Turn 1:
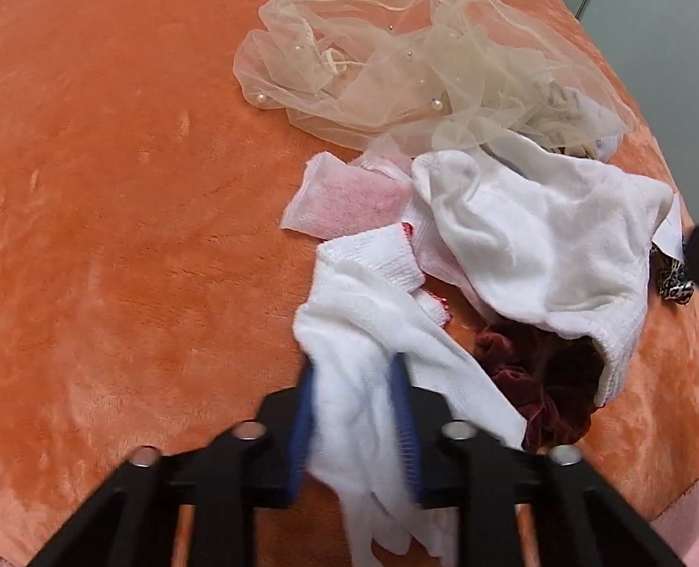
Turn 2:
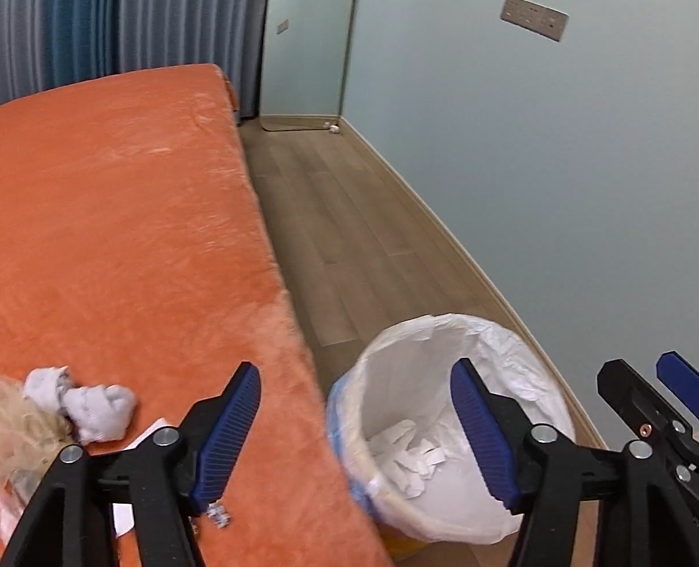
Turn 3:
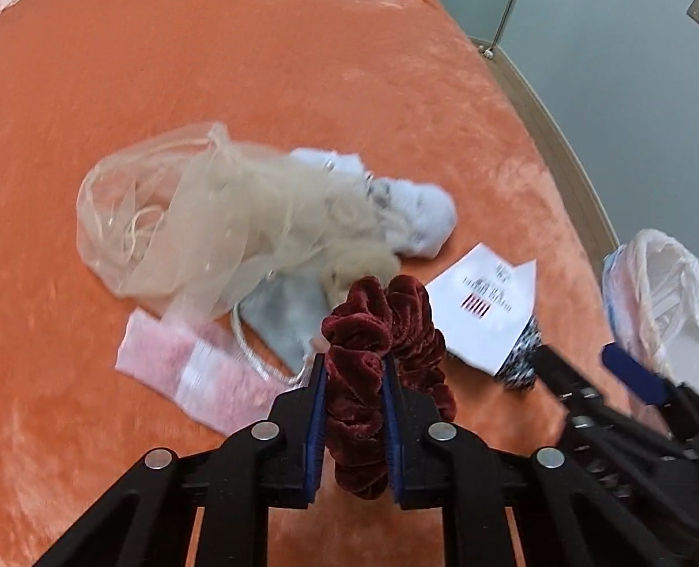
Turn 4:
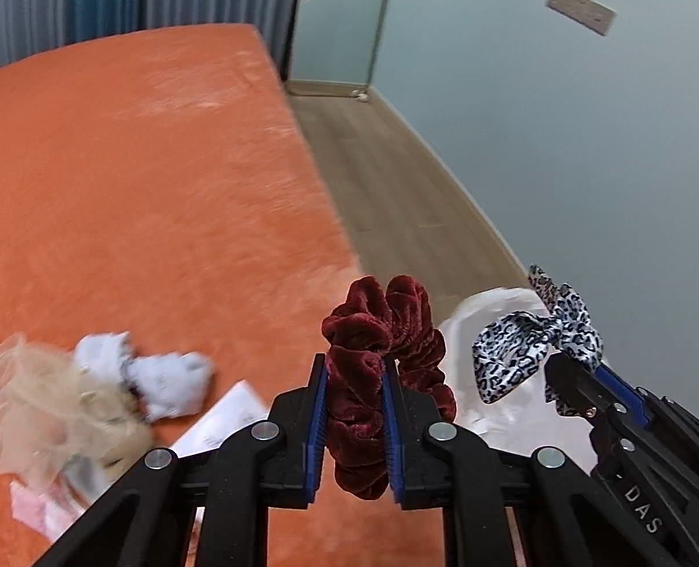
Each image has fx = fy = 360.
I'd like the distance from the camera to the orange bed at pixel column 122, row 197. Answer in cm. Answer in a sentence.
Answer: I'd estimate 40.2 centimeters.
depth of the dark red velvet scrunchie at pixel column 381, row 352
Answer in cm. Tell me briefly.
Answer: 11.9 centimeters, roughly.
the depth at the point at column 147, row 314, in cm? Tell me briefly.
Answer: Looks like 31.4 centimeters.
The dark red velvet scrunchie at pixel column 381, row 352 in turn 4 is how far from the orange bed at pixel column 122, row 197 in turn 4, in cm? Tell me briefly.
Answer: Straight line: 45.0 centimeters.
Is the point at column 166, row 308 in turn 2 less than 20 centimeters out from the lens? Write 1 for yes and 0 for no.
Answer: 0
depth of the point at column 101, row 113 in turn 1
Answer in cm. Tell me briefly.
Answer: Maybe 16.0 centimeters.
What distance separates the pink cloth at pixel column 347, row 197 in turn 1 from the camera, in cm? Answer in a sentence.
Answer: The camera is 14.9 centimeters from the pink cloth at pixel column 347, row 197 in turn 1.
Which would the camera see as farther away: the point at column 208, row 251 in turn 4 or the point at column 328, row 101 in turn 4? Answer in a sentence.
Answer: It's the point at column 328, row 101 in turn 4.
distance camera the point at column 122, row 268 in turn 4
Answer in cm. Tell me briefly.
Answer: About 33.8 centimeters.
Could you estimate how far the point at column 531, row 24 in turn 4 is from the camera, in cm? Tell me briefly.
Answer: Estimated at 82.8 centimeters.
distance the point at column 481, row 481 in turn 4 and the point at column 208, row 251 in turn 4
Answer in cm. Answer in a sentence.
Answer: They're about 37.5 centimeters apart.
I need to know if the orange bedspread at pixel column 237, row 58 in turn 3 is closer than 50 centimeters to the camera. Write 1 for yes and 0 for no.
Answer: 1
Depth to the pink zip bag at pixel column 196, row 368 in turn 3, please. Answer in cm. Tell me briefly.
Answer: Close to 17.7 centimeters.
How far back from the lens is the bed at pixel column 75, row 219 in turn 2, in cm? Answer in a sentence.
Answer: The camera is 44.3 centimeters from the bed at pixel column 75, row 219 in turn 2.
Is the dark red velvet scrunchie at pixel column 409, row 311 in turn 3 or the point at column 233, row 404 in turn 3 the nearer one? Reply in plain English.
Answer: The dark red velvet scrunchie at pixel column 409, row 311 in turn 3.
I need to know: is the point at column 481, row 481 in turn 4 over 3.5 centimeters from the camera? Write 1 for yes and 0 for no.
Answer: 1
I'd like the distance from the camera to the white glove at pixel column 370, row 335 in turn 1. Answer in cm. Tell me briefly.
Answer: 12.2 centimeters.
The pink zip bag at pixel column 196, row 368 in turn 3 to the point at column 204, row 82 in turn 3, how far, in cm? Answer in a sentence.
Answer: It comes to 30.2 centimeters.
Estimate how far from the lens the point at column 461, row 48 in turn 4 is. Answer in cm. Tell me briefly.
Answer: Looks like 115.9 centimeters.
